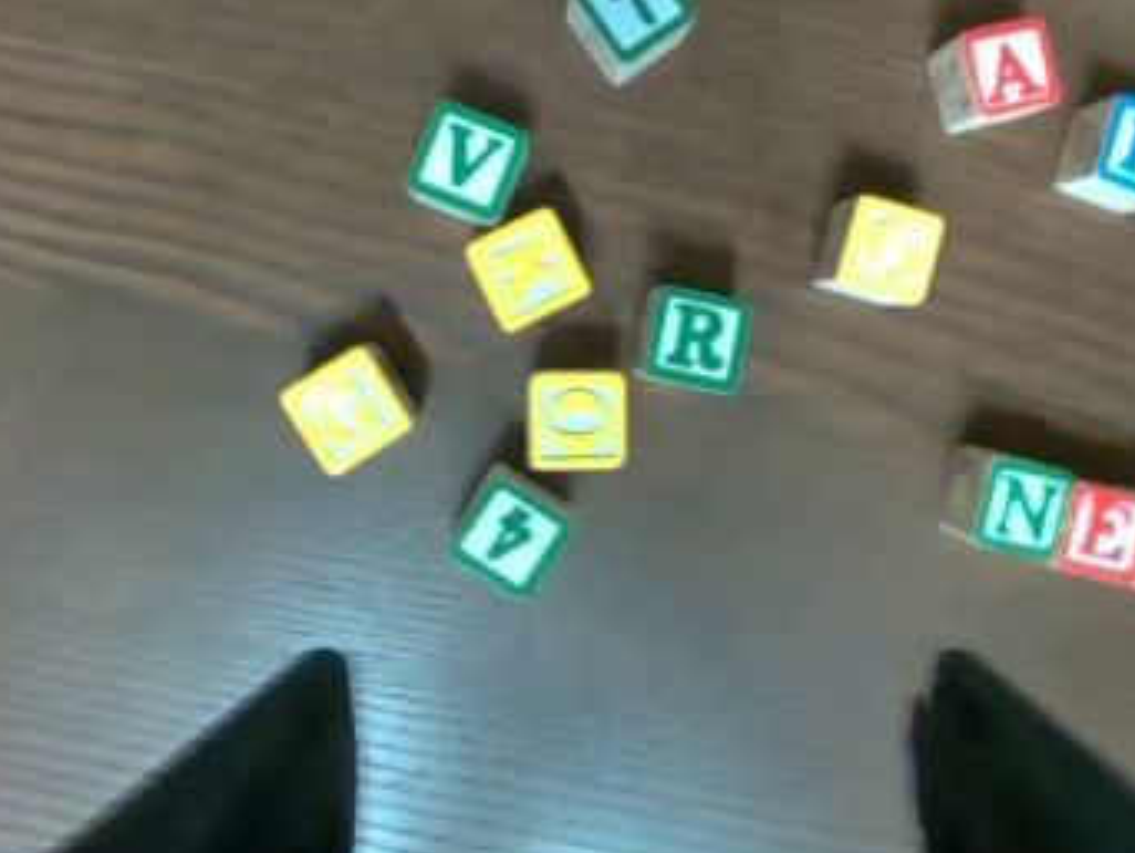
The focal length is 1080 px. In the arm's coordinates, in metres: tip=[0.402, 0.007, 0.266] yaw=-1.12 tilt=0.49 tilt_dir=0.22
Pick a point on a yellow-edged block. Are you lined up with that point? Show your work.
Yellow-edged block: pixel (572, 396)
Spot straight below the gripper: (528, 456)
Offset right in the picture ≈ 0.014 m
Offset up in the picture ≈ 0.019 m
Picture right, in the arm's axes = (cos(yaw), sin(yaw)) = (cos(-1.12), sin(-1.12)) = (0.436, -0.900)
Picture up, in the arm's axes = (-sin(yaw), cos(yaw)) = (0.900, 0.436)
Move = offset right × picture right + offset up × picture up = 0.014 × (0.436, -0.900) + 0.019 × (0.900, 0.436) = (0.023, -0.004) m
Target = tip + move = (0.402, 0.007) + (0.023, -0.004) = (0.425, 0.003) m
Distance to move = √(0.023² + (-0.004)²) = 0.023 m
Lined up (within 0.02 m)? 0.023 ≥ 0.02, so no
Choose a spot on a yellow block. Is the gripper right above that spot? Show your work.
Yellow block: pixel (529, 273)
Spot straight below the gripper: (528, 456)
Offset right in the picture ≈ 0.000 m
Offset up in the picture ≈ 0.057 m
Picture right, in the arm's axes = (cos(yaw), sin(yaw)) = (cos(-1.12), sin(-1.12)) = (0.436, -0.900)
Picture up, in the arm's axes = (-sin(yaw), cos(yaw)) = (0.900, 0.436)
Move = offset right × picture right + offset up × picture up = 0.000 × (0.436, -0.900) + 0.057 × (0.900, 0.436) = (0.051, 0.025) m
Target = tip + move = (0.402, 0.007) + (0.051, 0.025) = (0.453, 0.032) m
Distance to move = √(0.051² + 0.025²) = 0.057 m
Lined up (within 0.02 m)? 0.057 ≥ 0.02, so no
